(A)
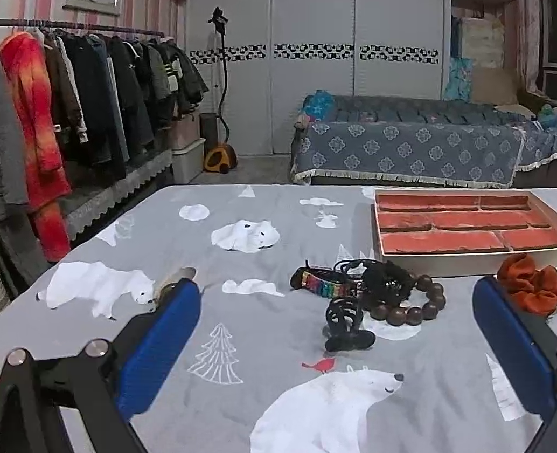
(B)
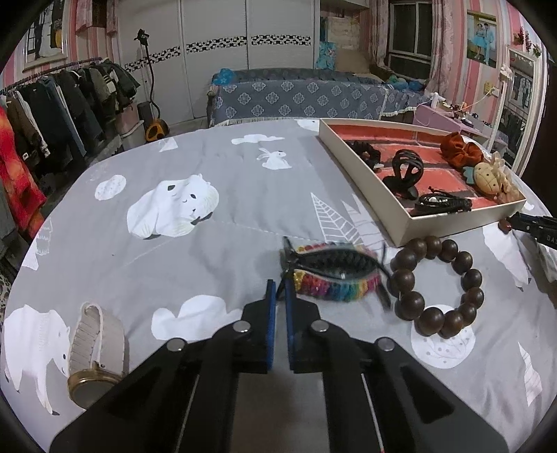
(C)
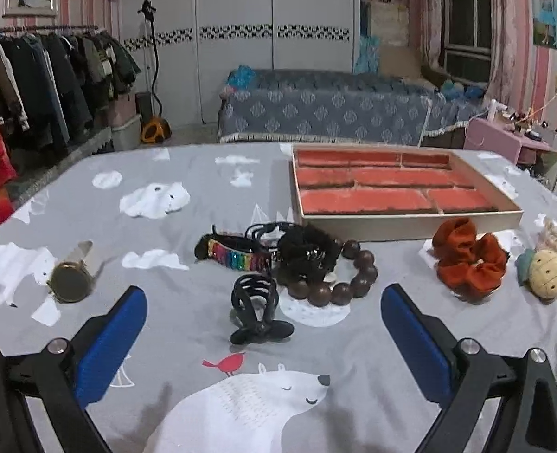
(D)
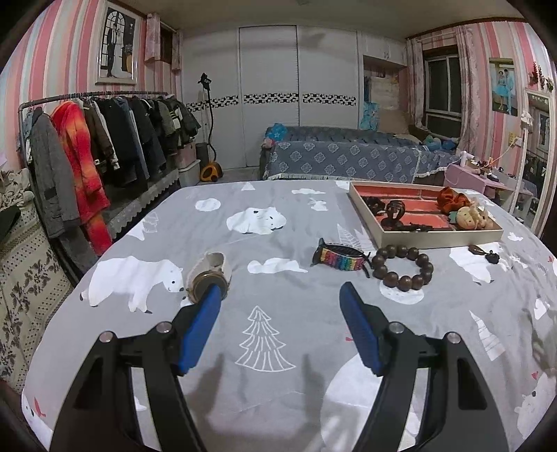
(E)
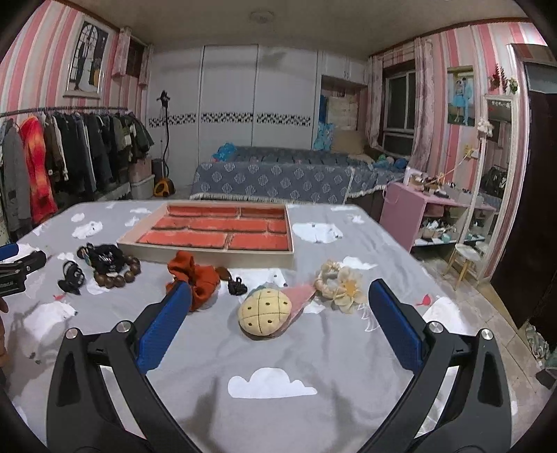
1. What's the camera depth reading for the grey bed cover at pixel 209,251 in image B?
0.16 m.
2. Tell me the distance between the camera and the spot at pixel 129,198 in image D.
1.52 m.
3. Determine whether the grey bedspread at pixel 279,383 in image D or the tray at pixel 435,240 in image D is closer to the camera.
The grey bedspread.
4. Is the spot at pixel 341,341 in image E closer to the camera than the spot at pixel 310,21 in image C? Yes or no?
Yes.
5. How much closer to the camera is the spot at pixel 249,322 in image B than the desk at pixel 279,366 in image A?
0.21 m.
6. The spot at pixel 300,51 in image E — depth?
2.81 m.
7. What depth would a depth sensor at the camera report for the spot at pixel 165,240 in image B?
0.17 m.
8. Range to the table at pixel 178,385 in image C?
0.17 m.
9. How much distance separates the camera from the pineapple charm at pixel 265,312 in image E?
0.22 m.
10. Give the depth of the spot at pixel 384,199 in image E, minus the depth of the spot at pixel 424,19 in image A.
-1.02 m.
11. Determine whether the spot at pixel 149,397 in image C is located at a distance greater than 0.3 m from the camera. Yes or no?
No.
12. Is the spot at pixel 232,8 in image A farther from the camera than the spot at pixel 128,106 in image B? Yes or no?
Yes.
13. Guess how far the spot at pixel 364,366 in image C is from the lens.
0.19 m.
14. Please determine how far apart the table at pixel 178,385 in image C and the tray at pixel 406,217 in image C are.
0.27 m.
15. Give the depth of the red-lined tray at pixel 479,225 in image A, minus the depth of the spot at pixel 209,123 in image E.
-2.71 m.
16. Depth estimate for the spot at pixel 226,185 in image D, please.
0.58 m.
